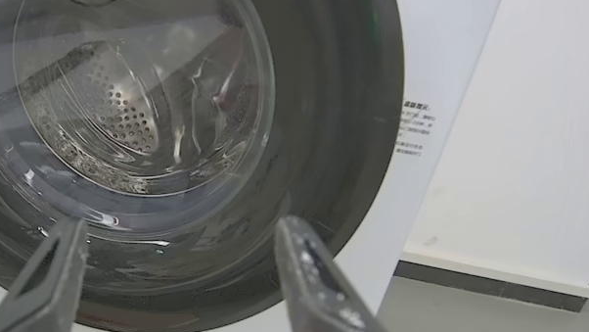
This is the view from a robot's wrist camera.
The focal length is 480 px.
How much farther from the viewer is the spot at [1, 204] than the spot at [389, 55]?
0.071 meters

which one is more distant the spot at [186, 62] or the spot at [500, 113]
The spot at [500, 113]

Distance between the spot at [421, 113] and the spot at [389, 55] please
0.091 meters

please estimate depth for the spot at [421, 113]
0.460 meters

